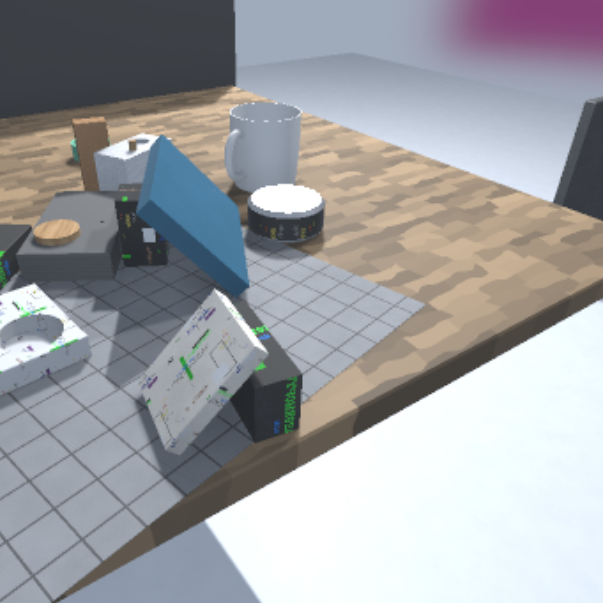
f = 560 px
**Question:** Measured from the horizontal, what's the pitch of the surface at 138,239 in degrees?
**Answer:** Approximately 90°

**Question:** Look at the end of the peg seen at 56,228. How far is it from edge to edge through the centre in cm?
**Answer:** Approximately 4.3 centimetres

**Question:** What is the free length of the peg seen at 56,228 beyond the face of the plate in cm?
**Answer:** Approximately 0.7 centimetres

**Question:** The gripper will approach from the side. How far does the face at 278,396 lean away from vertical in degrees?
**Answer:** Approximately 0°

